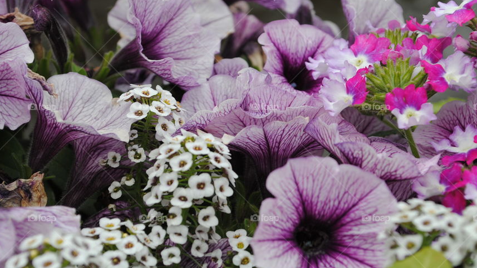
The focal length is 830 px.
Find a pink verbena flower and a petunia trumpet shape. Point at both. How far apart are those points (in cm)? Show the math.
Pink verbena flower: pixel (409, 106), depth ~ 31.5 cm
Petunia trumpet shape: pixel (166, 38), depth ~ 38.2 cm
Difference across the image ~ 10.5 cm
Depth difference = 38.2 - 31.5 = 6.7 cm
Distance = sqrt(difference across the image**2 + depth difference**2) = sqrt(10.5**2 + 6.7**2) = 12.5 cm
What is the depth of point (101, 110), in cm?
34.1
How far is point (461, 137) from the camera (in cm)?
32.5
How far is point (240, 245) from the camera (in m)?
0.312
